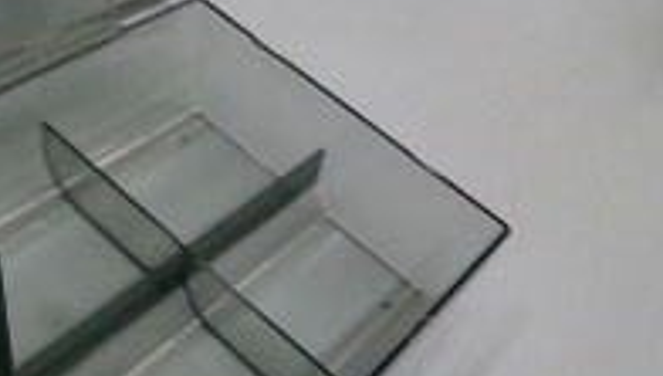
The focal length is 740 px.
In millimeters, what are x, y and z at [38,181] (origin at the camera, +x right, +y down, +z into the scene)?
(-89, -2, 221)

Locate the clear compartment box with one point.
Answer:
(265, 269)

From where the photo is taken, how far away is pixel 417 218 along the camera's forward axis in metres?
0.222

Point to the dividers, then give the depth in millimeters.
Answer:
(147, 252), 208 millimeters

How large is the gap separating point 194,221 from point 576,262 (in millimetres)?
138

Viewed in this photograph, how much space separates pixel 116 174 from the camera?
238mm

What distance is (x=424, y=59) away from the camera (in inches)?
12.80

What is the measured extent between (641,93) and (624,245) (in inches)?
3.94

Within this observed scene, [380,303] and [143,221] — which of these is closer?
[143,221]

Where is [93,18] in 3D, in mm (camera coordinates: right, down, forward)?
(-71, -50, 218)

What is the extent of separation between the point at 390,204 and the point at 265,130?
5.1 centimetres

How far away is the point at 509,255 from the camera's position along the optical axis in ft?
0.864

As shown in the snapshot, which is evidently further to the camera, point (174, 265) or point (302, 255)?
point (302, 255)

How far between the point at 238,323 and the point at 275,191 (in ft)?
0.146

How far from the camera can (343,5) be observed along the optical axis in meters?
0.336

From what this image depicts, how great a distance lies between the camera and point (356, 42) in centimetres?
32.2

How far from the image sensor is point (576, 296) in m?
0.259

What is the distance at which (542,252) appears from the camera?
0.880 ft

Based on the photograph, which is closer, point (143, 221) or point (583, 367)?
point (143, 221)
